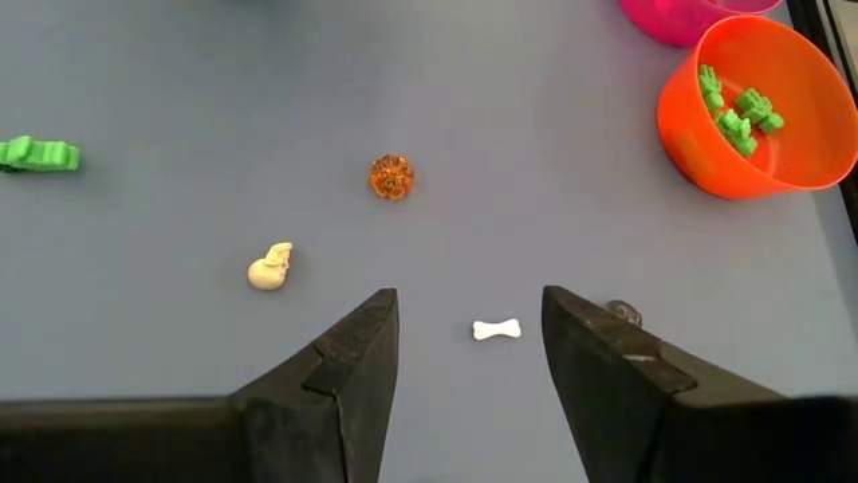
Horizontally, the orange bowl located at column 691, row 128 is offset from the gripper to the right.
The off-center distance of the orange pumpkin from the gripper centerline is 3.0 centimetres to the left.
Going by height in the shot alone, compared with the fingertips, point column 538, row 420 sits lower.
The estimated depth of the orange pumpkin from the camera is 22.8 centimetres.
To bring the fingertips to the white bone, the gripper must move 2.5 centimetres to the right, 6.5 centimetres down and 9.6 centimetres forward.
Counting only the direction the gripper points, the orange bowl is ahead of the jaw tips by 16.9 centimetres.
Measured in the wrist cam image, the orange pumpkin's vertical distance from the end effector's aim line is 0.7 centimetres up.
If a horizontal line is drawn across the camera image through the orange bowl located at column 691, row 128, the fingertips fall below it.
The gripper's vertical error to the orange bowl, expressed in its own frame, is 2.7 centimetres up.
